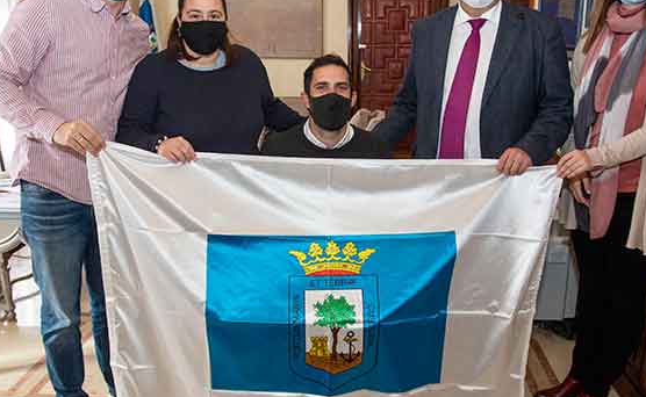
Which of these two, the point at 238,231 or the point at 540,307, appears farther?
the point at 540,307

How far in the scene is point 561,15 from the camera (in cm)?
282

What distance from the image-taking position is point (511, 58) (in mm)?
1643

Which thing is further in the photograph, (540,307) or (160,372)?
(540,307)

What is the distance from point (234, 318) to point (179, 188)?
1.27ft

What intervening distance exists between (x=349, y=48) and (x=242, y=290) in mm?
5020

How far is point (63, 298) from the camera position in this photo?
168 centimetres

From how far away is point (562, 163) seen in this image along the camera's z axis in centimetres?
150

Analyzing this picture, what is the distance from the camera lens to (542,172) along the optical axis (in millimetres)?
1517

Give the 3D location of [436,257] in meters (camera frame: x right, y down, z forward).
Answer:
(0.31, 0.16, 1.52)

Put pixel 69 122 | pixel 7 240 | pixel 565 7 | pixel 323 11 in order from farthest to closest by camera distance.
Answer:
pixel 323 11 → pixel 565 7 → pixel 7 240 → pixel 69 122

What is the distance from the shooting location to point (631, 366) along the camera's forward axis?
206 cm

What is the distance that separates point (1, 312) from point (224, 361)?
1.82 m

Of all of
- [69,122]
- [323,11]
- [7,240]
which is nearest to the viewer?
[69,122]

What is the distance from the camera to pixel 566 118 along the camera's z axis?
166 centimetres

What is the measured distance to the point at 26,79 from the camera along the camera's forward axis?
1543 mm

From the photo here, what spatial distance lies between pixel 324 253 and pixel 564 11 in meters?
2.08

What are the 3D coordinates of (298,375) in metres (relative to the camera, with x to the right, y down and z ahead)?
(-0.07, 0.49, 1.55)

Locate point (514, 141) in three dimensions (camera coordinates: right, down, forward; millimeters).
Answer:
(585, -176, 1693)

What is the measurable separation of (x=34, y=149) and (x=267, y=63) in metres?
4.78

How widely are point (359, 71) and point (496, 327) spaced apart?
16.1 feet

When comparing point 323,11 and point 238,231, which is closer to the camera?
point 238,231

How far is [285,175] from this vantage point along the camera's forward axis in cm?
152
